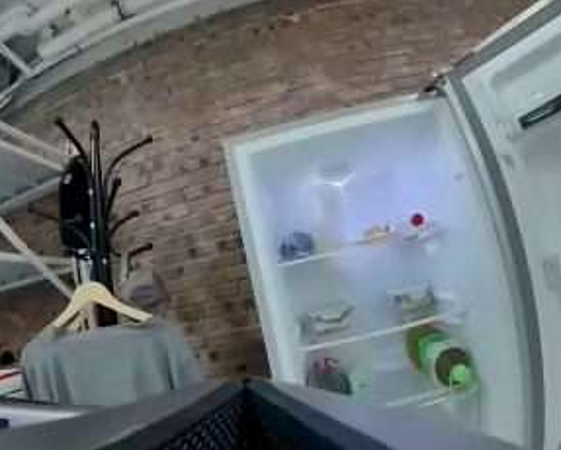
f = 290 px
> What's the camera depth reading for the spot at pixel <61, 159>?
Around 1.181 m
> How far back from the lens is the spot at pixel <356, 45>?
Around 1.246 m
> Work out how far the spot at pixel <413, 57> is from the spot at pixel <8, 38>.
Around 1.975 m
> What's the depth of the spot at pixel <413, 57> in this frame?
Around 1.209 m
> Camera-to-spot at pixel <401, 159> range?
Around 0.798 m
